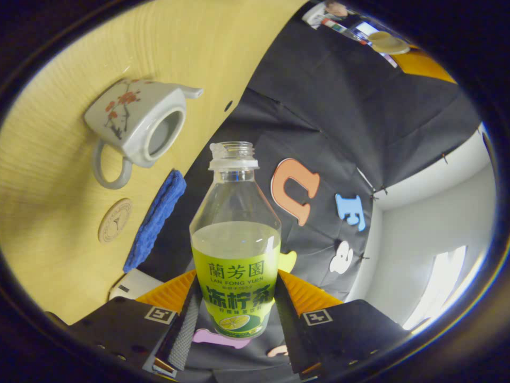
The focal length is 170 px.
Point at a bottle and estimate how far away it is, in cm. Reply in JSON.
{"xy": [236, 222], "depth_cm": 9.9}
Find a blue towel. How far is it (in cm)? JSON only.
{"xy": [172, 188], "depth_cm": 45.8}
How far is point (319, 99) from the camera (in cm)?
70.8
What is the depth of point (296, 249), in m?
0.791
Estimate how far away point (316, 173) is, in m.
0.967
